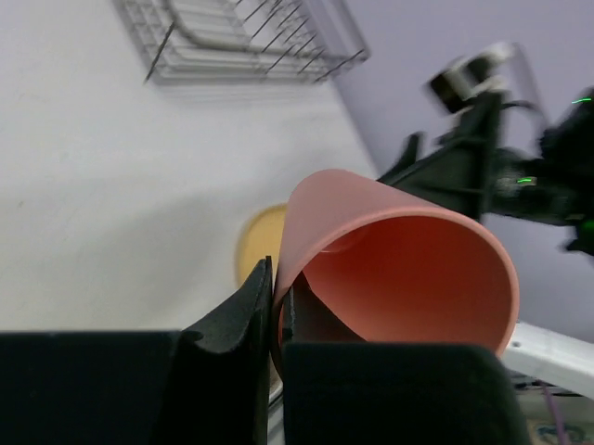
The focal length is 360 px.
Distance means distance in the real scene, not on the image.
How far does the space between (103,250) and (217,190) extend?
0.159 meters

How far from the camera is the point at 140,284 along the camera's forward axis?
0.357 meters

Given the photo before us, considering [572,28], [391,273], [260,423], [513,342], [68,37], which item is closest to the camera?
[260,423]

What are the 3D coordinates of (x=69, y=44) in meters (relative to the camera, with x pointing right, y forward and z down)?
(-0.249, 0.395, -0.199)

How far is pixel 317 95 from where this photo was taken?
2.305 ft

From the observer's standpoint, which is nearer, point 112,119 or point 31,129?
point 31,129

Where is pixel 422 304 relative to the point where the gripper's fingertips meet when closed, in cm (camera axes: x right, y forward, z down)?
(6.4, 1.6, 1.9)

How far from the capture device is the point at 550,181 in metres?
0.308

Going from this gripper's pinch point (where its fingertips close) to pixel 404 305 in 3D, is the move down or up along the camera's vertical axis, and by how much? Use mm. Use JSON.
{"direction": "down", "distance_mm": 21}

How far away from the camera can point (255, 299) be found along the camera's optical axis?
3.92 inches

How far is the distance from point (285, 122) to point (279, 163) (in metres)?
0.088

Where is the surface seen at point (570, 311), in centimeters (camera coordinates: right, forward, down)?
(50.0, 65.4, 15.7)

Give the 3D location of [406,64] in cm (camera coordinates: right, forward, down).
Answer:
(21.6, 70.1, -31.2)

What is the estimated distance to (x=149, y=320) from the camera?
0.350m

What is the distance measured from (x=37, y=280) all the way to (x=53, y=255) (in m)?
0.025

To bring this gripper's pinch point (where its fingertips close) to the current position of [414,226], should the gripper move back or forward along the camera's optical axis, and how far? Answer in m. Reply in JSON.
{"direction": "forward", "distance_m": 0.028}

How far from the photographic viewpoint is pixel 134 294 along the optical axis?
350 mm

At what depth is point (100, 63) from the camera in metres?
0.411

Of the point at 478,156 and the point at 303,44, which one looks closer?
the point at 478,156

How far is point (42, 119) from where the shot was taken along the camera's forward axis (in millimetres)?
348

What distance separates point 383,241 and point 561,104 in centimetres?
56.6

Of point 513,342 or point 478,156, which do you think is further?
point 513,342

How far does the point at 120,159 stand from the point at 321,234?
34.8cm

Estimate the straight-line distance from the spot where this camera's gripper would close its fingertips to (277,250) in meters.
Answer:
0.335

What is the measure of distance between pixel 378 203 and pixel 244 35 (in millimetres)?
593

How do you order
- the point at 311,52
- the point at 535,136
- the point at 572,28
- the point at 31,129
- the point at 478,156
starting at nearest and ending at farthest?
the point at 478,156 < the point at 31,129 < the point at 572,28 < the point at 535,136 < the point at 311,52

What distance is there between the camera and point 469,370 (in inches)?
1.22
